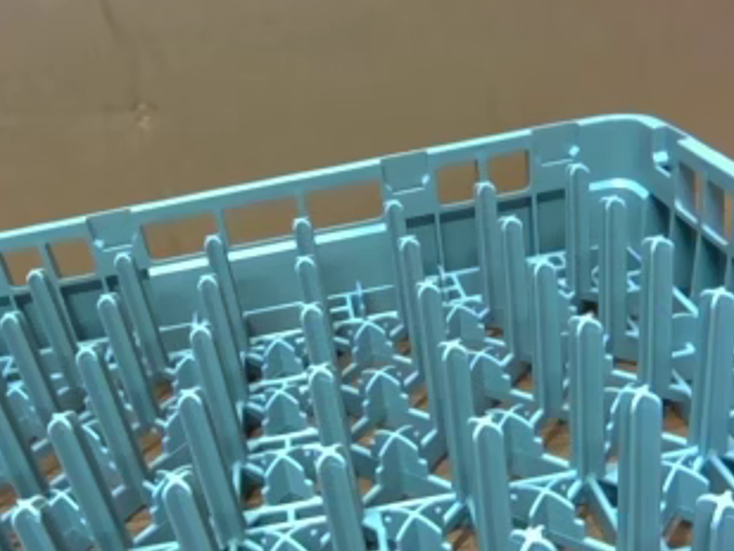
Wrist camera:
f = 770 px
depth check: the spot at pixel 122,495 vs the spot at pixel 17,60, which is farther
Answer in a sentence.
From the camera's viewpoint, the farther of the spot at pixel 122,495 and the spot at pixel 17,60 is the spot at pixel 17,60.

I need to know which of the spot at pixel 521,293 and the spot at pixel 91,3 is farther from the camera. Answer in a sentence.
Between the spot at pixel 91,3 and the spot at pixel 521,293, the one that lies farther from the camera is the spot at pixel 91,3.

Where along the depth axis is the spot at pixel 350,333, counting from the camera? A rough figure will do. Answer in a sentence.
The distance from the camera to the spot at pixel 350,333 is 49 centimeters.

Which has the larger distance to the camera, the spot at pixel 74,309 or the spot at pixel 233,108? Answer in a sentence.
Given the spot at pixel 74,309 and the spot at pixel 233,108, the farther one from the lens is the spot at pixel 233,108.

